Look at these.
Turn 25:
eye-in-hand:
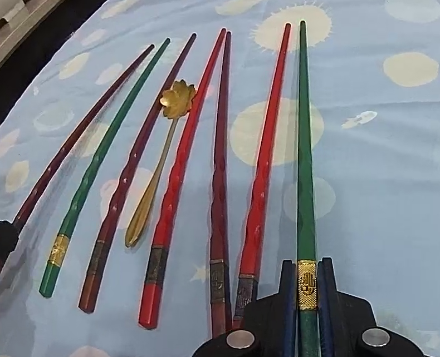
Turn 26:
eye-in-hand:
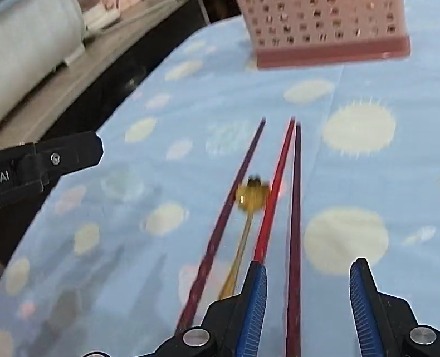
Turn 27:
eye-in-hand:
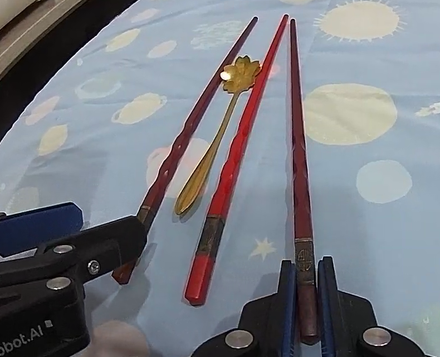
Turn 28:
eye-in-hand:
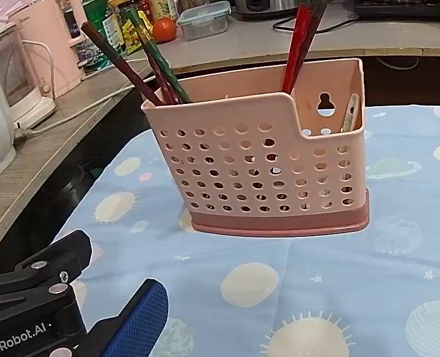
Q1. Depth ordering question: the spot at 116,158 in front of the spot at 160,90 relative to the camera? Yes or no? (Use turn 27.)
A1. yes

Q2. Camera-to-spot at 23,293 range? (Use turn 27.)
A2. 8.0 centimeters, roughly.

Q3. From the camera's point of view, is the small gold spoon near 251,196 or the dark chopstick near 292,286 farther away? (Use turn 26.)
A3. The small gold spoon, I'd say.

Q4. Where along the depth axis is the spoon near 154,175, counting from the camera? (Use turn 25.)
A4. Maybe 20.4 centimeters.

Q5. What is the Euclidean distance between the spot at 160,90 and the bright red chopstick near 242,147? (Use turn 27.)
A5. It comes to 10.8 centimeters.

